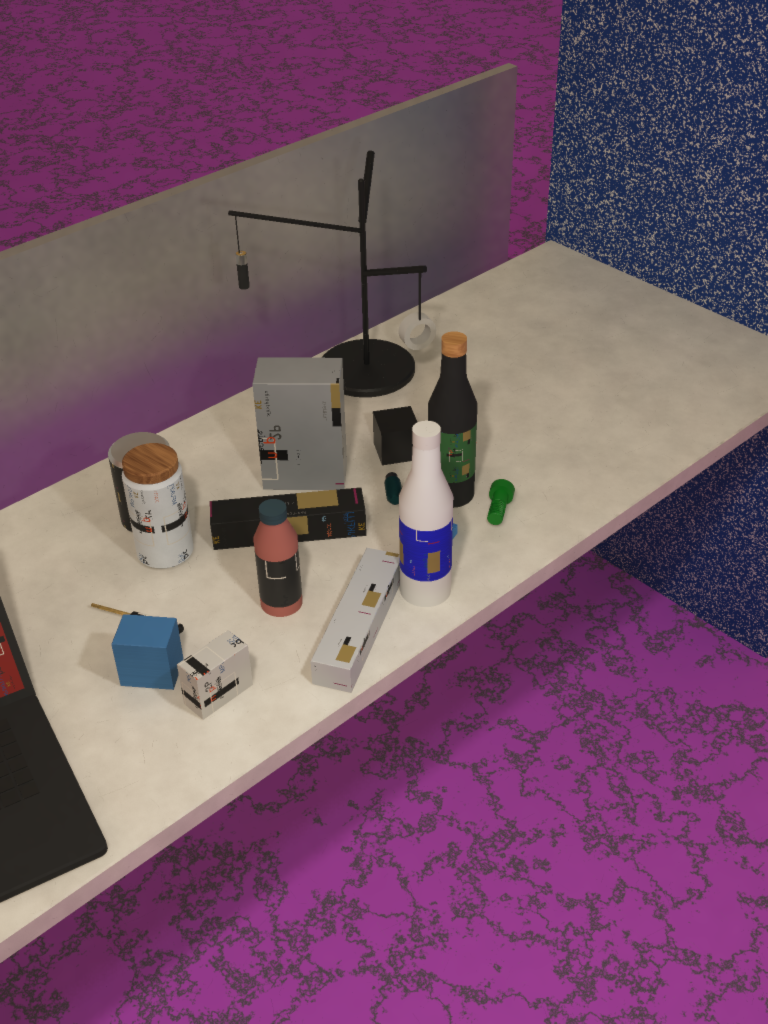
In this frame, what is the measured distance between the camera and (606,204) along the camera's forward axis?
6.530ft

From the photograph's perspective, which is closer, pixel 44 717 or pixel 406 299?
pixel 44 717

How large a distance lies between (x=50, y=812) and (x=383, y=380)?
81.0 cm

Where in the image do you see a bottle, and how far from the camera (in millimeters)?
(455, 418), 1479 millimeters

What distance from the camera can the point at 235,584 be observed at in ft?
4.80

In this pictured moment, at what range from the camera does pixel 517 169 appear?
3.77m

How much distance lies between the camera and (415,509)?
134.1 cm

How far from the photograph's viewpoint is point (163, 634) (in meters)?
1.31

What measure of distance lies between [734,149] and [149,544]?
39.49 inches

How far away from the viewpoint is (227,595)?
4.754 feet

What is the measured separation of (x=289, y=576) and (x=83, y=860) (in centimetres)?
38.2

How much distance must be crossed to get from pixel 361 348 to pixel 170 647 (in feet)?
2.23

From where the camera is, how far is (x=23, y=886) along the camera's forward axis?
44.83 inches

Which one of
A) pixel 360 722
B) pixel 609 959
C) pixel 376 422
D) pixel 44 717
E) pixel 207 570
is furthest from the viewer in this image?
pixel 360 722

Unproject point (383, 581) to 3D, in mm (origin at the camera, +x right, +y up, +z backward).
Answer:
(-1, -79, -1408)

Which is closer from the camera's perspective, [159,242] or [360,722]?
[159,242]

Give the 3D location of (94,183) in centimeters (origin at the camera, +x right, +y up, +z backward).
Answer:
(-87.5, 99.2, -374.1)

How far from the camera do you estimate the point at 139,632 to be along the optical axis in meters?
1.31
